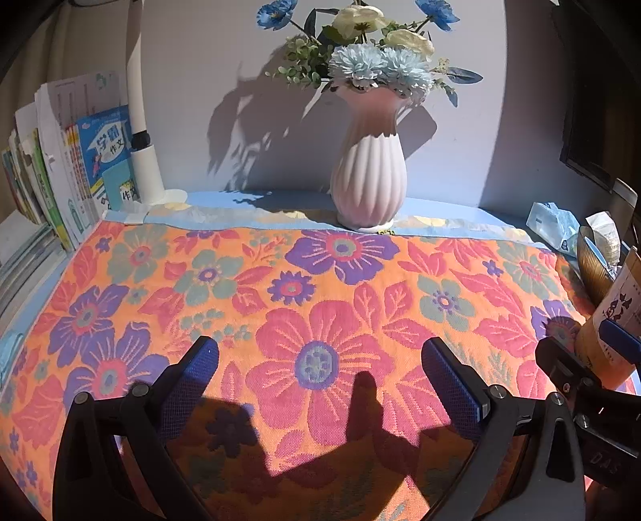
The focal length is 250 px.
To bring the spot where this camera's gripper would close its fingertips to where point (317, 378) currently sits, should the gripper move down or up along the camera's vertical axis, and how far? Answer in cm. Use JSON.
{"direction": "down", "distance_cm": 3.6}

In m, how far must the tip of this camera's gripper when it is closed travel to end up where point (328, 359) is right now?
0.04

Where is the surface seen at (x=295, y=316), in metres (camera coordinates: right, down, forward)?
(-0.017, 0.038, 0.189)

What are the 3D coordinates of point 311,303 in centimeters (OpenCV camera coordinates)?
(-0.5, 2.9, 19.9)

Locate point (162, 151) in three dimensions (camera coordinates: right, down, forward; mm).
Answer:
(-299, -222, 365)

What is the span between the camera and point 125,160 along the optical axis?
329 mm

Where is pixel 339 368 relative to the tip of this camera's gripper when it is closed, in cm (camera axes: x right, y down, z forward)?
(1.5, 3.2, 2.3)

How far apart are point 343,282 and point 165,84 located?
0.45 m

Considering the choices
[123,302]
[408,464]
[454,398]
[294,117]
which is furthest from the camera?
[294,117]

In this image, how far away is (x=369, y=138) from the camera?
230mm

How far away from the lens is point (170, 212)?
31.1cm

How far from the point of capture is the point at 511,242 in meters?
0.27

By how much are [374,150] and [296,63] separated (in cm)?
20.4

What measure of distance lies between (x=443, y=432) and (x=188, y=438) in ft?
0.51

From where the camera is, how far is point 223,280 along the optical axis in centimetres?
21.7

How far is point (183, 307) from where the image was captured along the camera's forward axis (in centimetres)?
18.8

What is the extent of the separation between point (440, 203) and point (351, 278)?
0.930ft

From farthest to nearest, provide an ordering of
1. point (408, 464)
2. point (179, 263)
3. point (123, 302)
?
point (179, 263), point (123, 302), point (408, 464)

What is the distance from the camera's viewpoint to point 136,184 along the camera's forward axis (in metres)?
0.34

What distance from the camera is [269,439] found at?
4.48 inches

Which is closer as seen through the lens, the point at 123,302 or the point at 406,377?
the point at 406,377

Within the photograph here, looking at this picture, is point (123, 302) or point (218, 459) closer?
point (218, 459)

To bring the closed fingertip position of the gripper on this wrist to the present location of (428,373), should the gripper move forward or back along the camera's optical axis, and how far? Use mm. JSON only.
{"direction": "back", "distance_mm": 32}

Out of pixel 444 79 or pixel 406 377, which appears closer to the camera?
pixel 406 377

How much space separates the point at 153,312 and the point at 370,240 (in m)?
0.23

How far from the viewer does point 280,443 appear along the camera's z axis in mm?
112

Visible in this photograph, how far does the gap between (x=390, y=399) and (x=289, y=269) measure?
0.482ft
